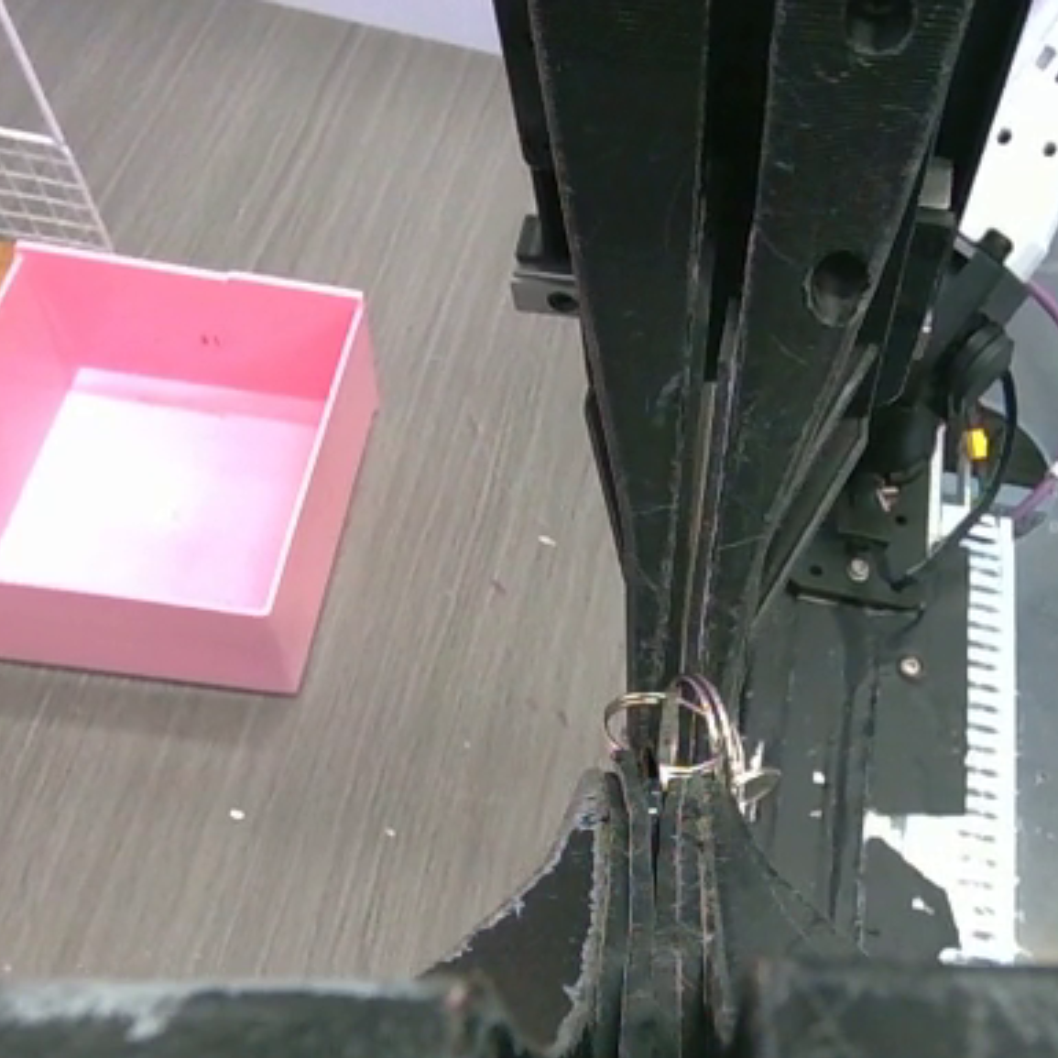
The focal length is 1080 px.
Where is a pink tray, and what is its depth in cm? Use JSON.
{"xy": [122, 496], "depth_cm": 49.4}
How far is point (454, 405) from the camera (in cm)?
54.8
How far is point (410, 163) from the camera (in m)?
0.624
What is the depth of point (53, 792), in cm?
43.0
